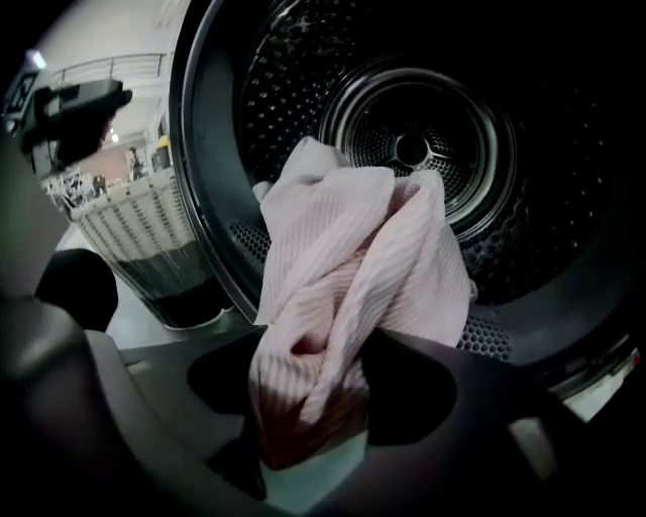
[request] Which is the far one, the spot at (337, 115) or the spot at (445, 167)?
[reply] the spot at (337, 115)
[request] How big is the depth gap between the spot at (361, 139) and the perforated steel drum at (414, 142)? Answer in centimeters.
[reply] 5.8cm
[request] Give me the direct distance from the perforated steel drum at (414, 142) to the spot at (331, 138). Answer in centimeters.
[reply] 22.9cm
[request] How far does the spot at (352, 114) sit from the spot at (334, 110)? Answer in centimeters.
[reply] 5.2cm
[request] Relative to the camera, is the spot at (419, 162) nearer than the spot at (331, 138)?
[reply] yes
